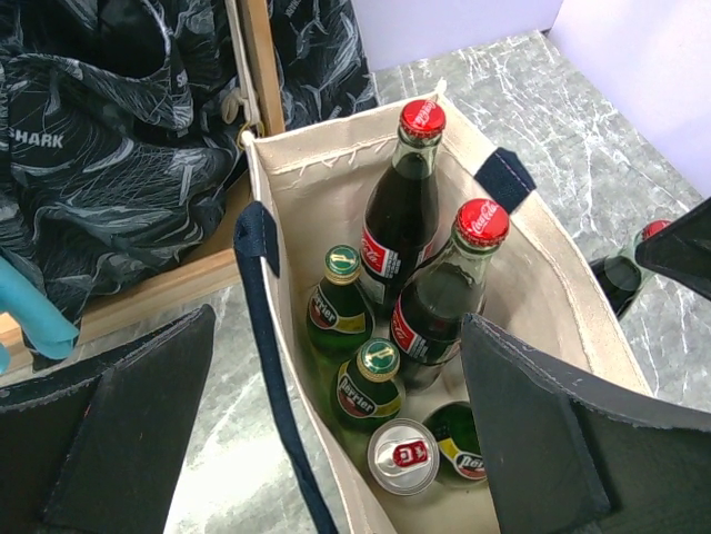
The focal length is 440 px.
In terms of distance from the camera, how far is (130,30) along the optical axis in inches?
9.06

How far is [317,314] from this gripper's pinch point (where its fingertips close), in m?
0.233

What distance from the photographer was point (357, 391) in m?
0.327

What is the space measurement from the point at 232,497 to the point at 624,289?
38.4cm

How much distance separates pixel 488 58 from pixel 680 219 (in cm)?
59.8

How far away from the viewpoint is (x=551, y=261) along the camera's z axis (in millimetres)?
273

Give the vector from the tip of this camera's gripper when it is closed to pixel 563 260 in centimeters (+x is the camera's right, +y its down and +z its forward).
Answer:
(13.3, -2.3, 11.3)

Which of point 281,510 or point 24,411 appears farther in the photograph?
point 281,510

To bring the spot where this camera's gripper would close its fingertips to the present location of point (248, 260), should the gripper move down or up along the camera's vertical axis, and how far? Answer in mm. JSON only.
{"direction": "up", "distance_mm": 23}

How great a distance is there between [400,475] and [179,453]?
22.2 centimetres

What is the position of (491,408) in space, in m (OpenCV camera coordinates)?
(0.036, 0.037, 0.114)

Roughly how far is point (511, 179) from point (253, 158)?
16.3cm

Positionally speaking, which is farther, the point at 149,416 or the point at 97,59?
the point at 97,59

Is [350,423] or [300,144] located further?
[350,423]

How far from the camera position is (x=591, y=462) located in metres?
0.067

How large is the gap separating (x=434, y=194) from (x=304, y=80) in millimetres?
341

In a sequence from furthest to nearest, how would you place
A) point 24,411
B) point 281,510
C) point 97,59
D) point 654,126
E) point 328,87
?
point 654,126, point 328,87, point 281,510, point 97,59, point 24,411

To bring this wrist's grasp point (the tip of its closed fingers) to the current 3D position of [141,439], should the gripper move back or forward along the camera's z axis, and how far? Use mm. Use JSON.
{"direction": "back", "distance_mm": 50}

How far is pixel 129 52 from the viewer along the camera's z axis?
236 mm

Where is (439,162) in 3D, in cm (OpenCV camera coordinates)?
(6.3, -7.9, 32.3)

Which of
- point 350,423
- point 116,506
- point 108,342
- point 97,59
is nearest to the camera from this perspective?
point 116,506

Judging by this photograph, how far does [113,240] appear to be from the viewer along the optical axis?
0.335 m

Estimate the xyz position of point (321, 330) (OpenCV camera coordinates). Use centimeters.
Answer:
(-2.9, 5.5, 39.2)

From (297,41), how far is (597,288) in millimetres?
472

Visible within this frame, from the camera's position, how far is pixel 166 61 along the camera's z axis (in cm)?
21.8

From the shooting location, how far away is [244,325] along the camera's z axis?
49.2 cm

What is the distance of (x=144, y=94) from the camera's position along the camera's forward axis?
0.236m
